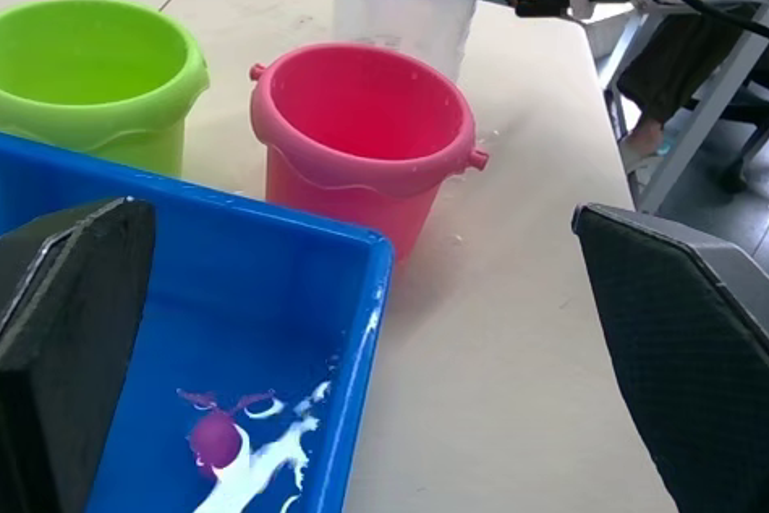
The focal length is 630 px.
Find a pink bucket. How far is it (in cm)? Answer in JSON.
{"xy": [361, 127], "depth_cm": 38.2}
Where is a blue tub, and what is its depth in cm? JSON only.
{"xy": [264, 295], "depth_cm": 27.7}
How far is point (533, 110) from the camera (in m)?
0.546
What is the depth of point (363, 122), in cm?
38.0
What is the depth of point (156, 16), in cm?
35.1
